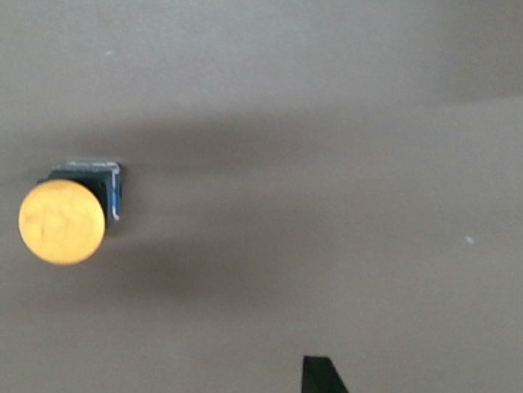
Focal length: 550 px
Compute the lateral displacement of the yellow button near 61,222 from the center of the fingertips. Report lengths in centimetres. 4.3 cm to the left.
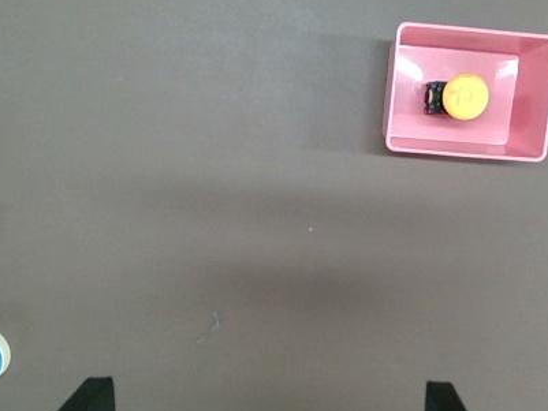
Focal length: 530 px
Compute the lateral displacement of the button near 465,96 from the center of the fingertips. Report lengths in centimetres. 14.4 cm to the right.
